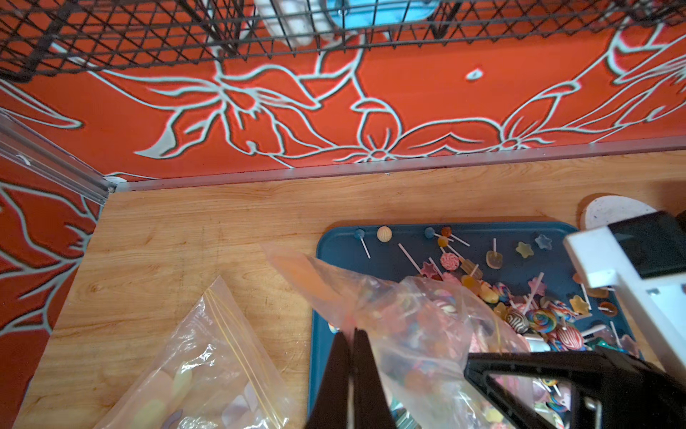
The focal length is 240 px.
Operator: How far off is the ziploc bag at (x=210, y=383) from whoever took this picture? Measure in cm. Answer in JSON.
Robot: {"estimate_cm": 29}
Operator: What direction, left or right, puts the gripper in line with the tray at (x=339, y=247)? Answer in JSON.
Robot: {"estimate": "left"}
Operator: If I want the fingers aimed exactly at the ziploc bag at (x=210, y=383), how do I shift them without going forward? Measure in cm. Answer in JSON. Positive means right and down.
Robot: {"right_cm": -16, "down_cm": 22}
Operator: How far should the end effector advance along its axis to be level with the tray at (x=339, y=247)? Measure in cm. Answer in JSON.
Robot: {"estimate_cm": 23}
